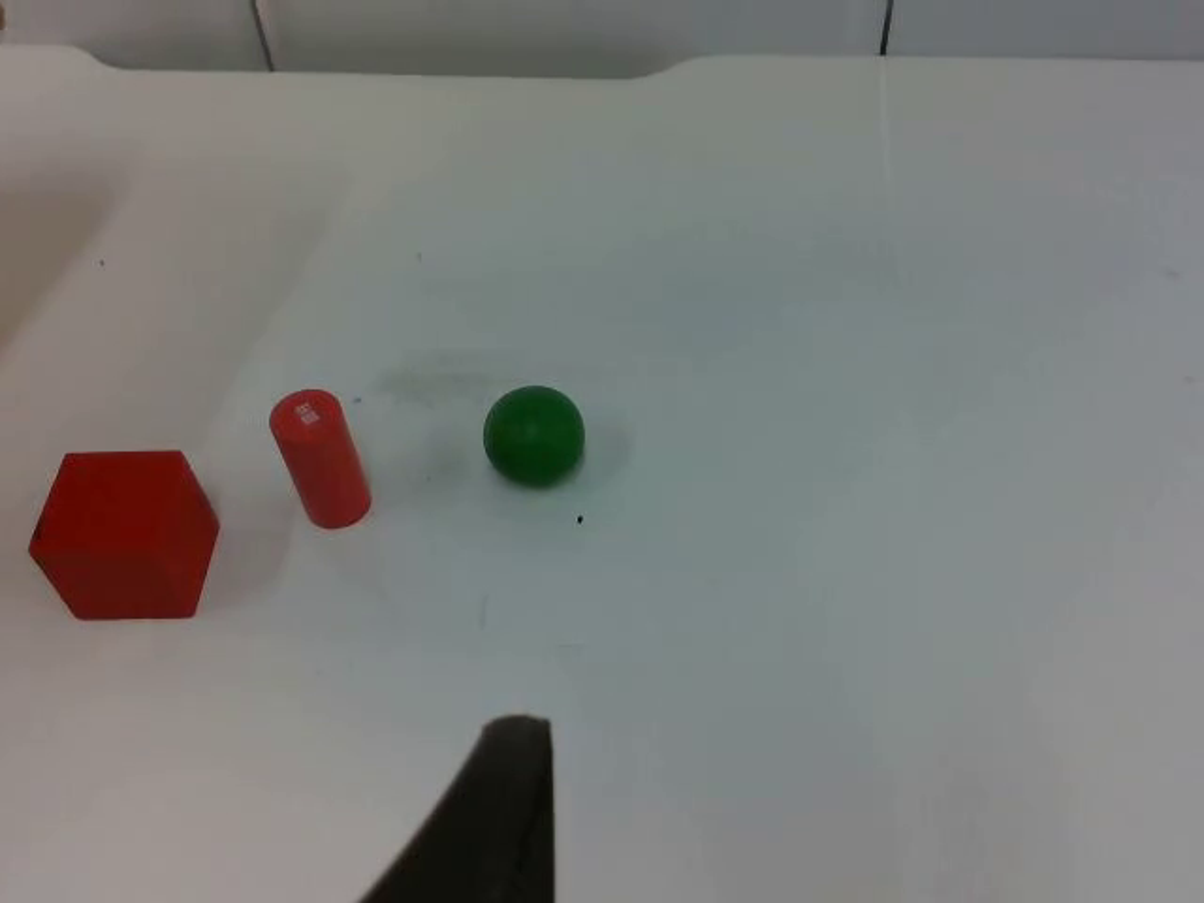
Question: Suppose the red cube @ <123, 540> is pushed on its left side, camera view. Does it slide toward the green ball @ <533, 424>?
Answer: yes

Question: Tracing a straight line with your finger from the green ball @ <533, 424> toward the red cylinder @ <307, 422>, do you move left or right?
Answer: left

Question: Would panning the wrist camera slightly left bring the red cylinder @ <307, 422> nearer the image centre?
Answer: yes

